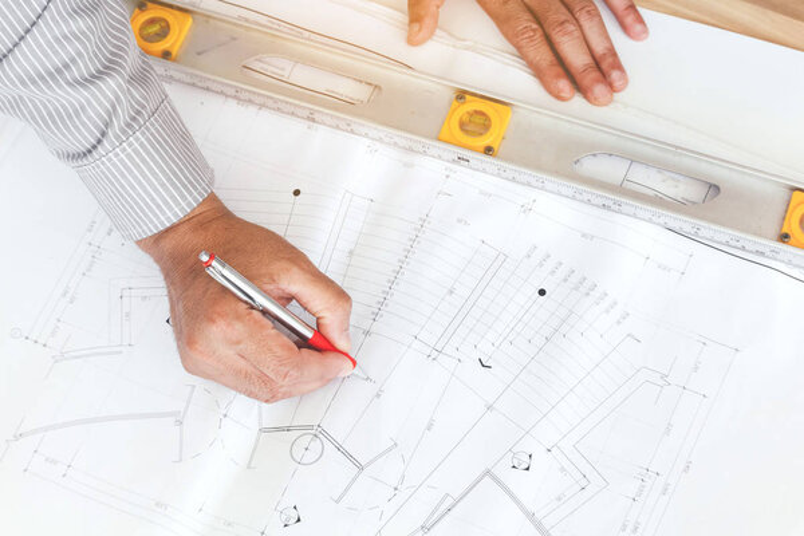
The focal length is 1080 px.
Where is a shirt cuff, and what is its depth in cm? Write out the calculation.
Pixel: (150, 176)
Edge pixels: (110, 217), (190, 136)
Size in pixels = sqrt((190 - 110)^2 + (217 - 136)^2) = 114 px
Physical size ≈ 7.6 cm
Distance = focal length * physical size / size in pixels = 1080 * 7.6 / 114 = 72.0 cm
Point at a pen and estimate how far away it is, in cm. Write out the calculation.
Pixel: (265, 303)
Edge pixels: (198, 255), (354, 366)
Size in pixels = sqrt((354 - 198)^2 + (366 - 255)^2) = 191 px
Physical size ≈ 11.9 cm
Distance = focal length * physical size / size in pixels = 1080 * 11.9 / 191 = 67.3 cm
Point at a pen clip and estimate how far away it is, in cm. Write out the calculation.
Pixel: (232, 287)
Edge pixels: (207, 267), (261, 310)
Size in pixels = sqrt((261 - 207)^2 + (310 - 267)^2) = 69 px
Physical size ≈ 4.3 cm
Distance = focal length * physical size / size in pixels = 1080 * 4.3 / 69 = 67.3 cm
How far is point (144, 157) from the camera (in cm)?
71.6
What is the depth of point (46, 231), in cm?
76.6
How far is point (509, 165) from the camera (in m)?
0.74
